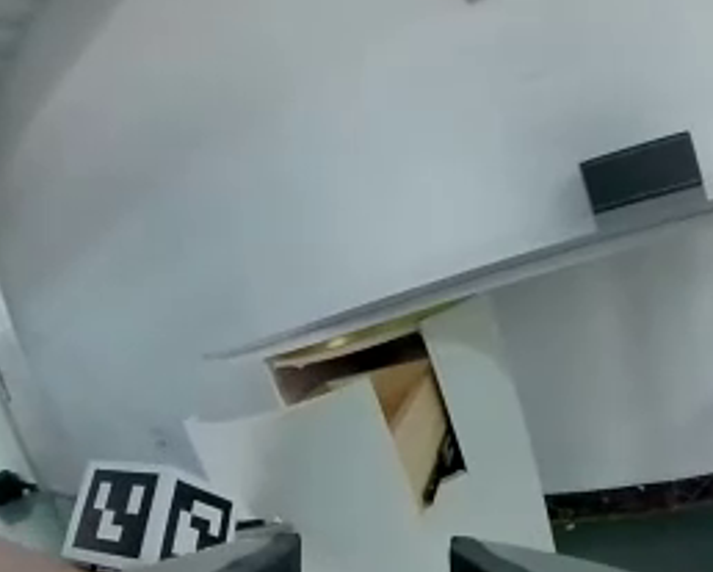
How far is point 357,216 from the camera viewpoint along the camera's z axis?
108.6cm

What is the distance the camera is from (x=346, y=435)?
0.371m

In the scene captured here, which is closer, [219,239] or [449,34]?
[449,34]

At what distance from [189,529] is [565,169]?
92.9 cm

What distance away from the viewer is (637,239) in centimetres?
37.1

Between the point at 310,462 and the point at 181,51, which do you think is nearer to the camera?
the point at 310,462

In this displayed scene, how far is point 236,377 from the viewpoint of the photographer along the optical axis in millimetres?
1395

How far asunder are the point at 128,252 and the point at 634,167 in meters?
1.656

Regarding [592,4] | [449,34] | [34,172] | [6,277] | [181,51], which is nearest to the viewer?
[592,4]

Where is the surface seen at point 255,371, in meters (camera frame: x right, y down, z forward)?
(-0.338, 0.282, 1.347)

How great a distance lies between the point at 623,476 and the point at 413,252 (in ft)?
2.580

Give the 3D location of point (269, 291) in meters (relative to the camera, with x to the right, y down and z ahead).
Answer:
(-0.265, 0.015, 1.260)

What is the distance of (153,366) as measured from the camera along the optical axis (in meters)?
1.608

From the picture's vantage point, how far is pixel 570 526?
906 mm

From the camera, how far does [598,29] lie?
29.84 inches

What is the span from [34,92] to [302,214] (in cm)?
178.7

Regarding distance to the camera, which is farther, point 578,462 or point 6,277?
point 6,277

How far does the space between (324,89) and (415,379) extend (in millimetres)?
856

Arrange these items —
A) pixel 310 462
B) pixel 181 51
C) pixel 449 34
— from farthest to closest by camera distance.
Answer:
pixel 181 51, pixel 449 34, pixel 310 462

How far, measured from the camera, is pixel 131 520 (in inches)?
7.92

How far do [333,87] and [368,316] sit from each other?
0.829m

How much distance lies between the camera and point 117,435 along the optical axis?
189.3 centimetres

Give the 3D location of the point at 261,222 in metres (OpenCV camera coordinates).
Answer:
(-0.282, -0.191, 1.229)
